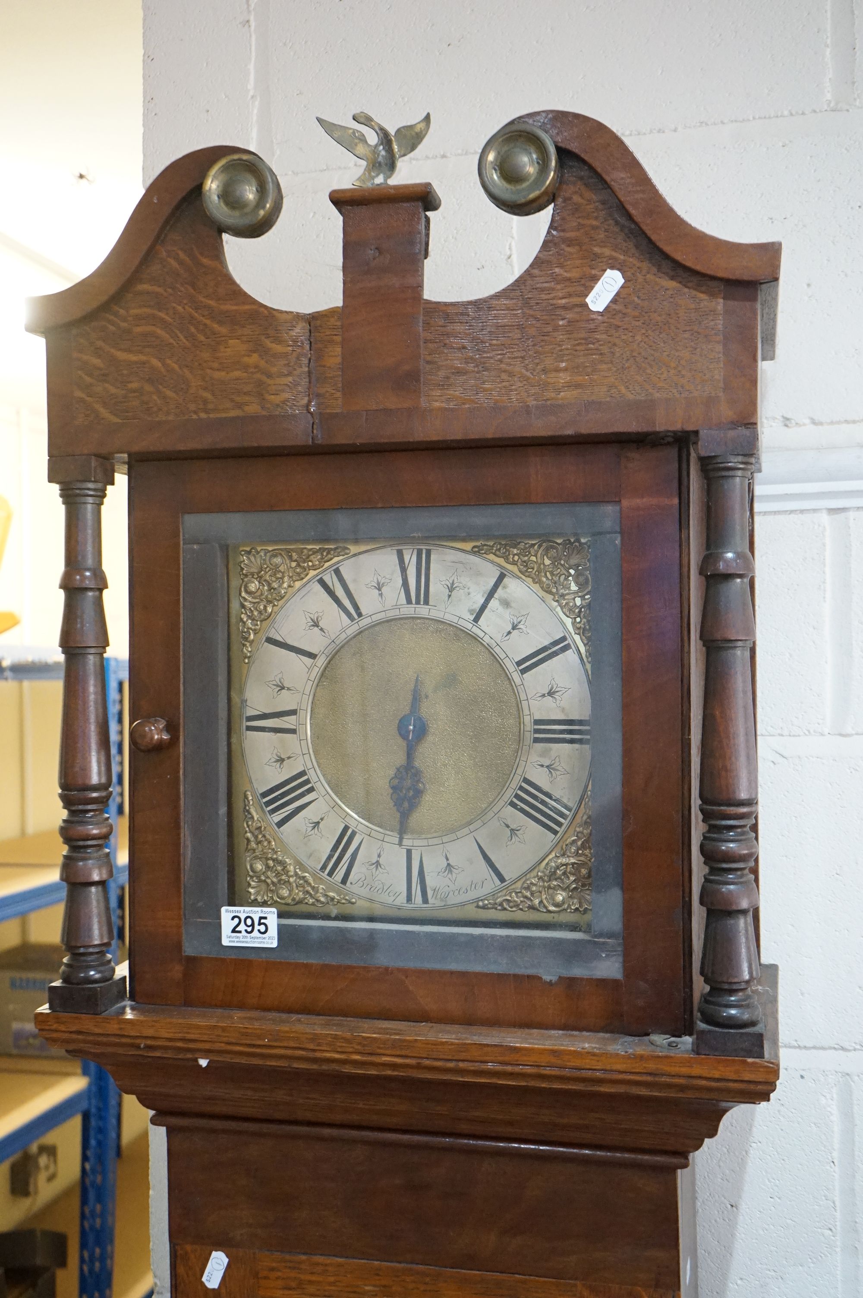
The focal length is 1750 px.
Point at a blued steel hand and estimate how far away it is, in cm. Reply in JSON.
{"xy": [409, 773], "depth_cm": 127.2}
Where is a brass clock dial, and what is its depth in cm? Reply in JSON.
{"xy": [418, 726], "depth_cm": 127.2}
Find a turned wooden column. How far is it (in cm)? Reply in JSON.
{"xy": [727, 757], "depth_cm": 118.9}
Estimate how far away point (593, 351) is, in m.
1.212
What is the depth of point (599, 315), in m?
1.212
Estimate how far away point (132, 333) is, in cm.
128.7
